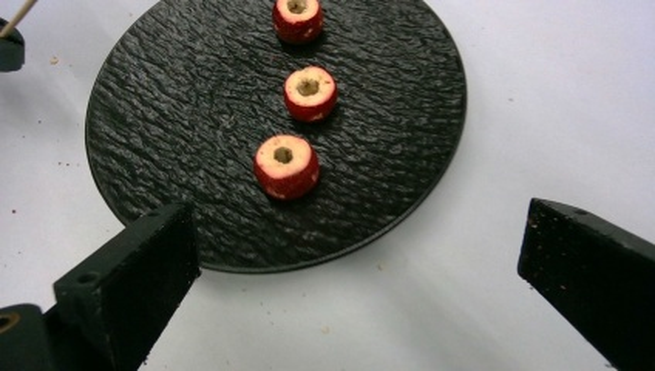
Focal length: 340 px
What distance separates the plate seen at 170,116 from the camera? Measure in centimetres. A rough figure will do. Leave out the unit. 19
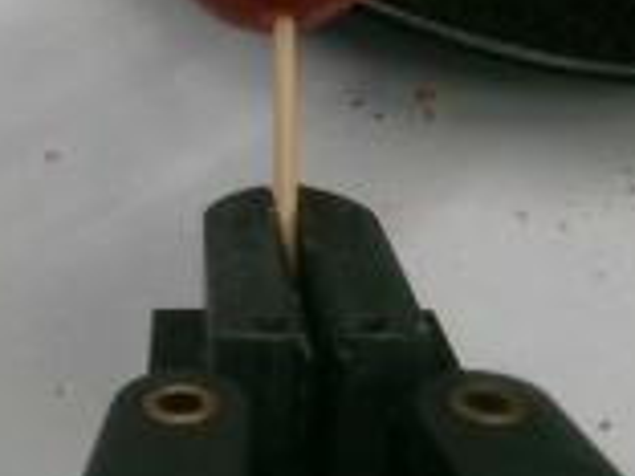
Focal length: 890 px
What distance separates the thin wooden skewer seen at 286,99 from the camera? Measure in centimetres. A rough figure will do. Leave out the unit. 10
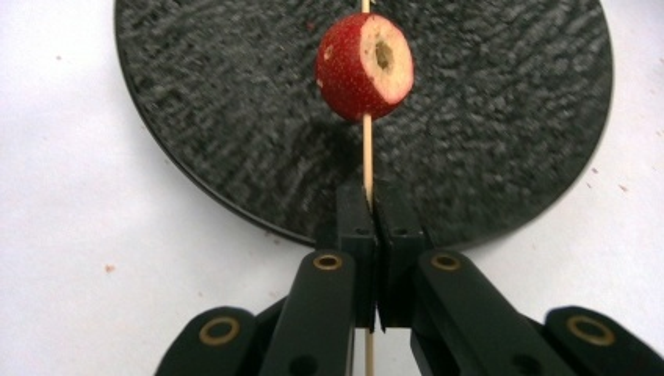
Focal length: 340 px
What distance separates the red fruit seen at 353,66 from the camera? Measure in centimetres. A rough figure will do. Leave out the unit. 9
